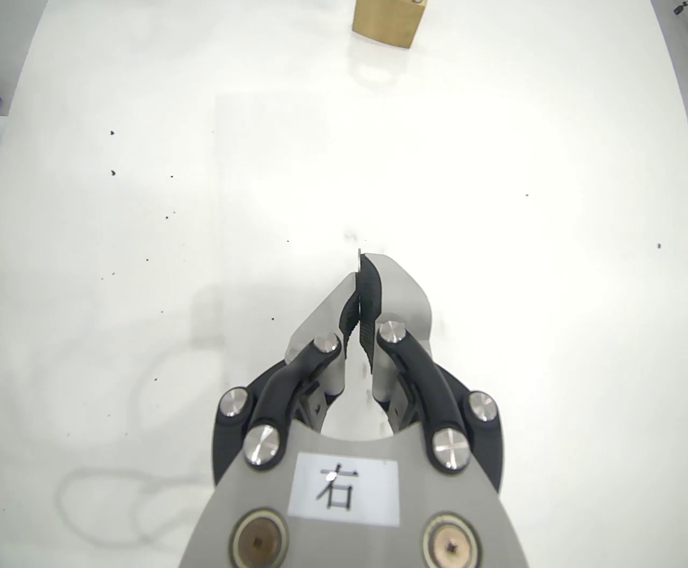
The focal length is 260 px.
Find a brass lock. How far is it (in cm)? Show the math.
Position in the image: (387, 22)
Edges: (354, 14), (419, 24)
Span in the image = sqrt((419 - 354)**2 + (24 - 14)**2) = 66 px
Physical span ~ 4.5 cm
Distance = focal length * physical span / span in the image = 260 * 4.5 / 66 = 17.7 cm
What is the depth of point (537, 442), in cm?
16.5
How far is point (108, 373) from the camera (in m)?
0.141
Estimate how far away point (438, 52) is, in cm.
18.6
